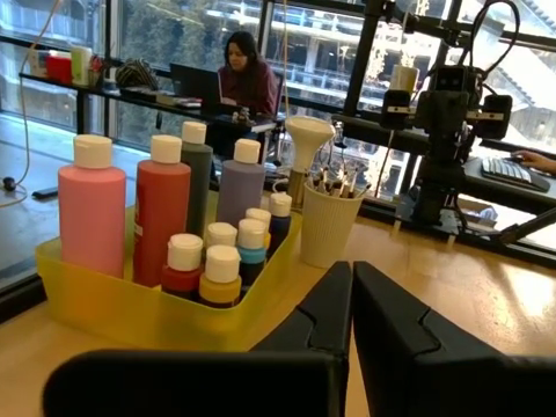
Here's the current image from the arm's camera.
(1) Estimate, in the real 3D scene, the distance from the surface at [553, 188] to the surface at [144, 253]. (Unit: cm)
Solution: About 117.3 centimeters apart.
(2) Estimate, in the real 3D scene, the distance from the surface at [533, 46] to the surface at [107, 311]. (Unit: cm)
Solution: About 357.3 centimeters apart.
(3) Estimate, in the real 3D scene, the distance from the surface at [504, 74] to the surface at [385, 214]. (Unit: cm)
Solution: About 296.9 centimeters apart.
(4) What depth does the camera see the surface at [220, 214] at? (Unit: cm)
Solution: Approximately 43.9 centimeters.
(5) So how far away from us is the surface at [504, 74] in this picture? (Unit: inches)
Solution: 115.5 inches, roughly.
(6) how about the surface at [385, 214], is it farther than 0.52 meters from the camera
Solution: Yes
